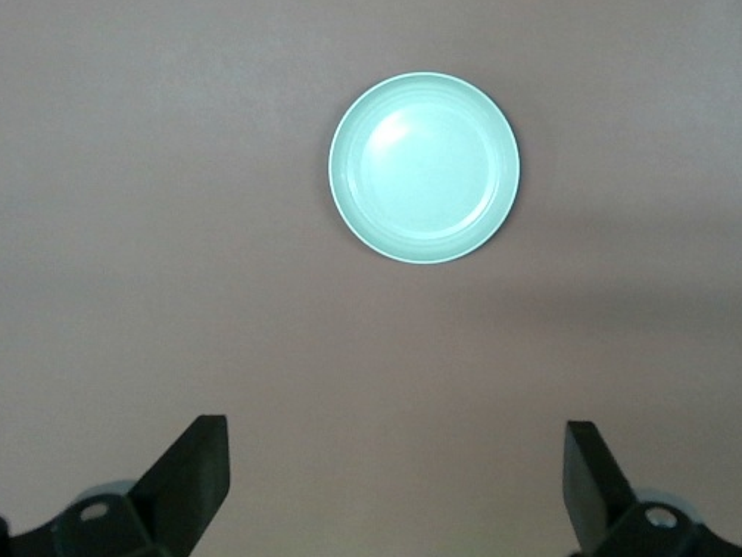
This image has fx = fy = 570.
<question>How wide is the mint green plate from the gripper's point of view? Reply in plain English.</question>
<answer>0.199 m</answer>
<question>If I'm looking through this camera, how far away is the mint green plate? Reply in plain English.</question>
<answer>The depth is 0.613 m.</answer>
